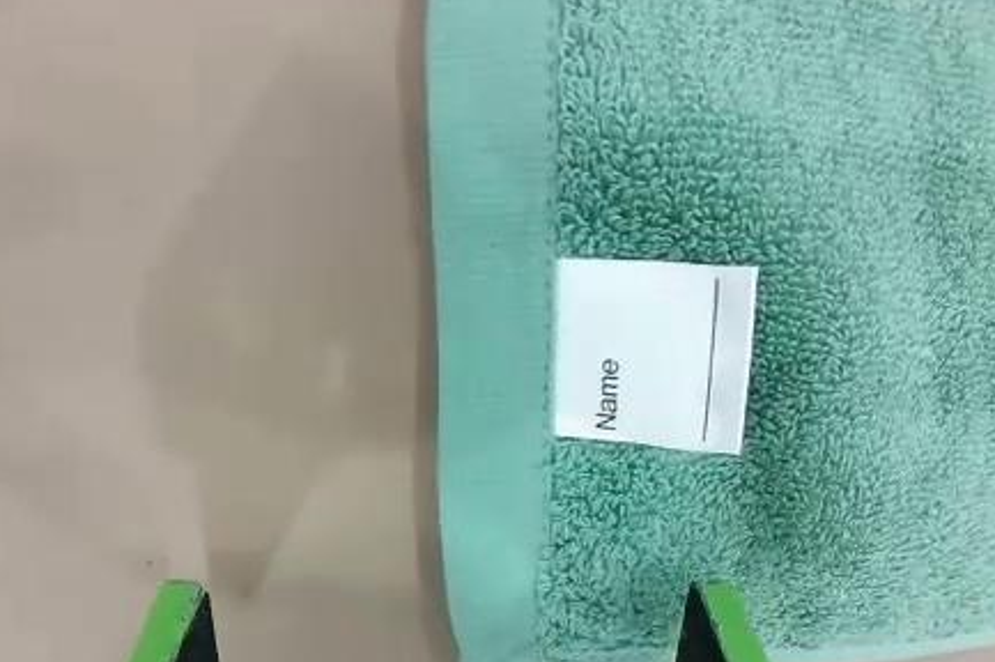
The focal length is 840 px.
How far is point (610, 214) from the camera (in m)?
0.12
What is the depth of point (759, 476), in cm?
14.0
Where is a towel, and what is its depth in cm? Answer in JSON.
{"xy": [828, 171], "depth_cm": 12.0}
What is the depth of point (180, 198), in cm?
12.6
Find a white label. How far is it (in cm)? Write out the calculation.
Pixel: (658, 355)
Endpoints: (555, 348), (750, 361)
Size in the image = sqrt((750 - 555)^2 + (361 - 348)^2) = 195 px
Physical size ≈ 3.2 cm
Depth = focal length * physical size / size in the image = 840 * 3.2 / 195 = 13.8 cm
